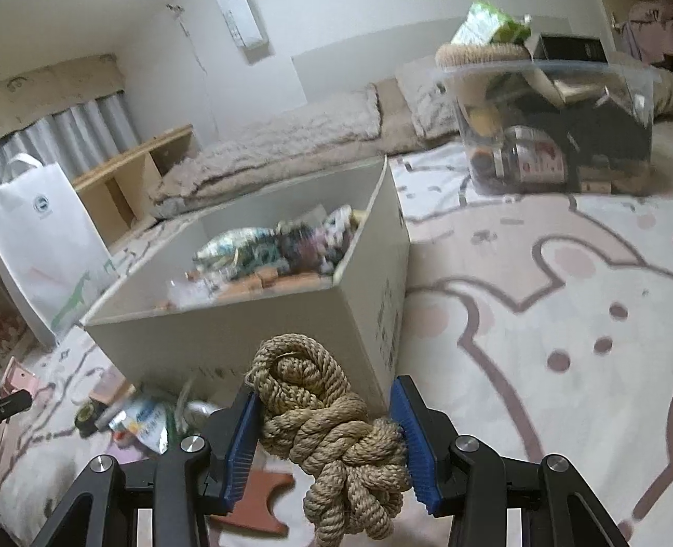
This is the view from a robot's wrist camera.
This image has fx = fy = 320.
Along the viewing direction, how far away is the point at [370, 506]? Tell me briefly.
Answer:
About 2.9 inches from the camera.
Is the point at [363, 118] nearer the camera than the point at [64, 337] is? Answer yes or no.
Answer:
no
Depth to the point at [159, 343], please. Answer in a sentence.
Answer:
The point at [159, 343] sits about 9.0 inches away.
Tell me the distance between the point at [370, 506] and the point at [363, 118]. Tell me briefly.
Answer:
36.8 inches or so.
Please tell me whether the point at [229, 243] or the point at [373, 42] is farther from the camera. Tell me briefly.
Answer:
the point at [373, 42]
